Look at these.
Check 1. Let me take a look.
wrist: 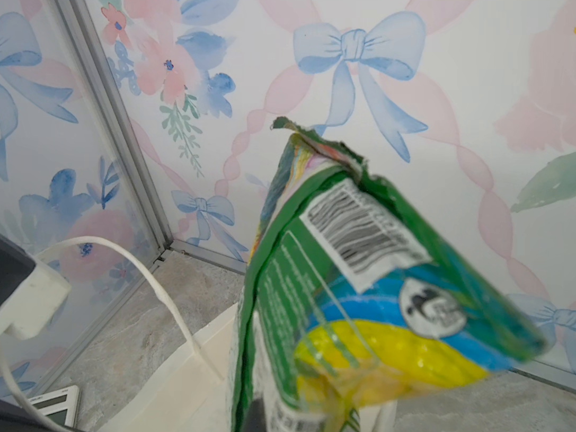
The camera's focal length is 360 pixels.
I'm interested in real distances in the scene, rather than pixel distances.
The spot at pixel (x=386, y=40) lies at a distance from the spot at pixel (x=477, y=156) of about 0.154 m.
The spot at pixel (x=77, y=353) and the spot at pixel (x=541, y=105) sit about 0.704 m from each other.
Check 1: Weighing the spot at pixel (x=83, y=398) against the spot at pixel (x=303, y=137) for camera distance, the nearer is the spot at pixel (x=303, y=137).
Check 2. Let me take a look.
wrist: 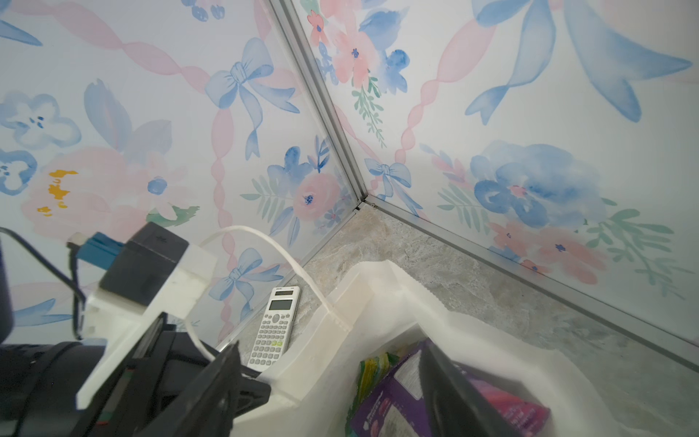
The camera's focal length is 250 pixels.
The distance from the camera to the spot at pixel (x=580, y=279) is 0.357 m.
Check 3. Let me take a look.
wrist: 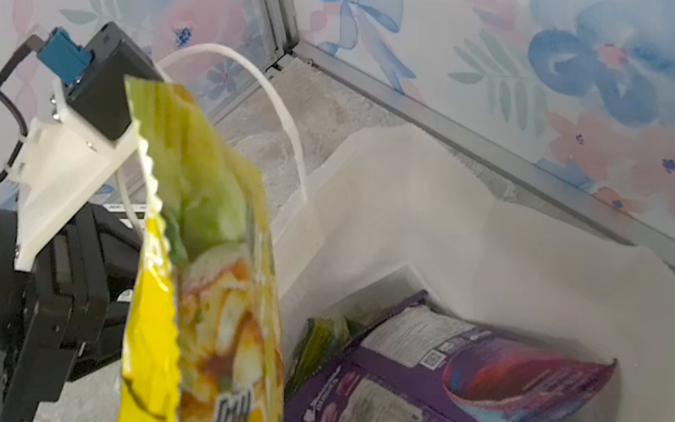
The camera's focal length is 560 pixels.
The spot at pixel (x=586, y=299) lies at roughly 0.327 m from the camera.
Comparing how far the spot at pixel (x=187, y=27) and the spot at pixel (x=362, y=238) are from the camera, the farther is the spot at pixel (x=187, y=27).
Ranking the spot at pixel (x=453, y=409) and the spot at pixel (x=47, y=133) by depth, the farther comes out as the spot at pixel (x=453, y=409).
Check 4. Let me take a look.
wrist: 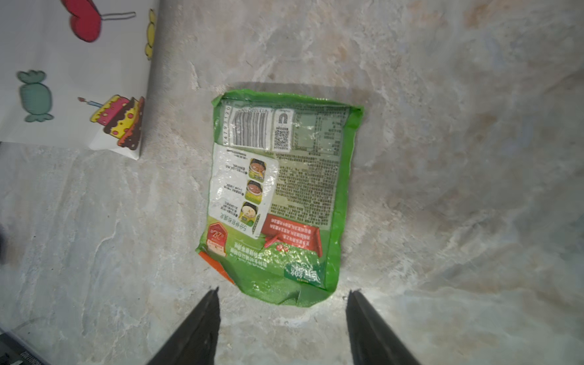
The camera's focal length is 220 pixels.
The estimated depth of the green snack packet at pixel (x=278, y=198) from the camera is 0.170 m.
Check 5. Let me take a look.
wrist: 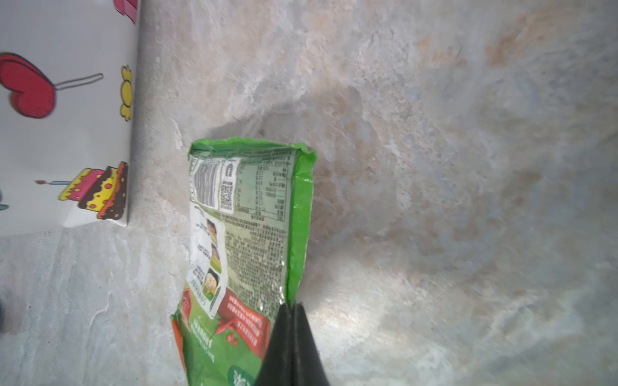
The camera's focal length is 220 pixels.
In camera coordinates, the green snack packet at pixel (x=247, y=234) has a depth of 0.111 m.
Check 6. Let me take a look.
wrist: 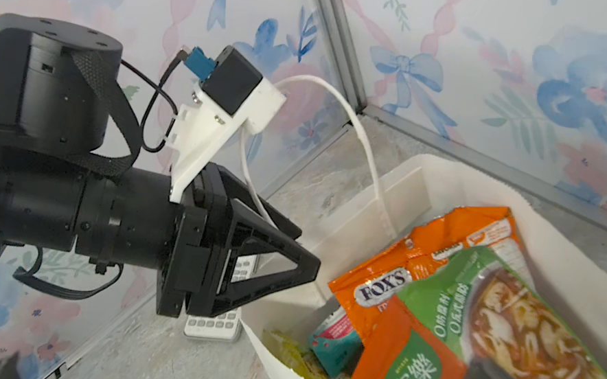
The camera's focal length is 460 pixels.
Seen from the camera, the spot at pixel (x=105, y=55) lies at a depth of 0.235 m.
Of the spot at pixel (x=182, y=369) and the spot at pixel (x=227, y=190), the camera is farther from the spot at pixel (x=182, y=369).
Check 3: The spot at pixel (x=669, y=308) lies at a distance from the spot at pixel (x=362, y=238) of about 0.163 m.
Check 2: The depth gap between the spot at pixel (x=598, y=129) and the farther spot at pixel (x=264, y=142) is 0.290 m.
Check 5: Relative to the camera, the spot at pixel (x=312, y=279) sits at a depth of 0.143 m.
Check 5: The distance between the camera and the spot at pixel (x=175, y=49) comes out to 0.178 m.
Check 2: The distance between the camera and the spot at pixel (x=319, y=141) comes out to 0.607 m.
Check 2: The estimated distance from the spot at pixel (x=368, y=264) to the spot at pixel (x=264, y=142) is 0.414 m.
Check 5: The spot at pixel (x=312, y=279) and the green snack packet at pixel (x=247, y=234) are 0.059 m apart.
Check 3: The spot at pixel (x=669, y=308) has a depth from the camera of 0.282 m.
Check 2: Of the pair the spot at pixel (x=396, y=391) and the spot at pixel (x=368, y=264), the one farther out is the spot at pixel (x=396, y=391).
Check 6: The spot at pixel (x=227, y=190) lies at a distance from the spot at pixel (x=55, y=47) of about 0.147 m.
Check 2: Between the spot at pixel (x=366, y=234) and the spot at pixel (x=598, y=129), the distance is 0.416 m.
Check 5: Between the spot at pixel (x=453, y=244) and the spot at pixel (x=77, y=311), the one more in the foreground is the spot at pixel (x=453, y=244).
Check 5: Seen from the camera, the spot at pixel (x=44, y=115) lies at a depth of 0.125 m.
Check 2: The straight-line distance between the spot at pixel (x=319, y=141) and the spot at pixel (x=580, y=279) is 0.536 m.
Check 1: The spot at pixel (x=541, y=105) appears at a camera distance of 0.342 m.
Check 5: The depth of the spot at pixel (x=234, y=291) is 0.120 m.
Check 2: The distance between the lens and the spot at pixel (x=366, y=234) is 0.598 m.
